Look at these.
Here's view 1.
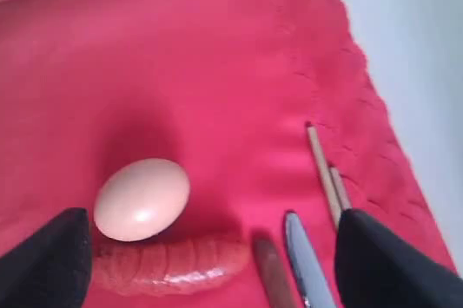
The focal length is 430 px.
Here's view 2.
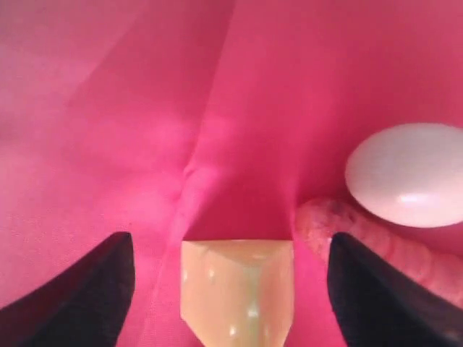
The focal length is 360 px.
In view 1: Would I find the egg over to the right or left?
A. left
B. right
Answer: A.
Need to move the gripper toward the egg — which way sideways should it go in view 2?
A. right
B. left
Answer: A.
